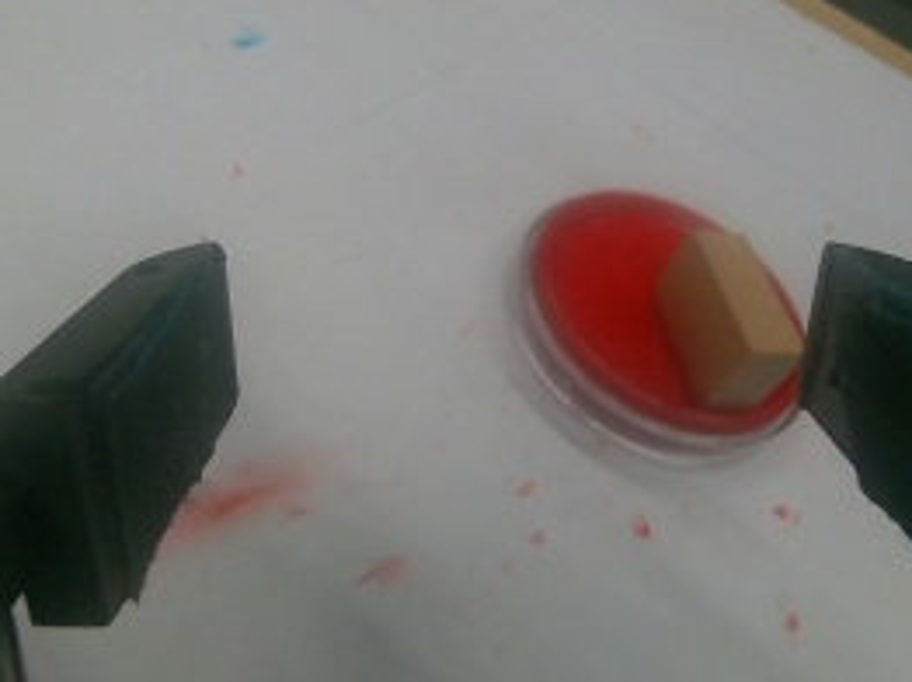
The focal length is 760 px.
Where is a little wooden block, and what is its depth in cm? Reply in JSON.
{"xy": [729, 318], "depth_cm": 16.1}
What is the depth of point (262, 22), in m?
0.245
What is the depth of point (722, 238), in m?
0.176
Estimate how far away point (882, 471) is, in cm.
8.4
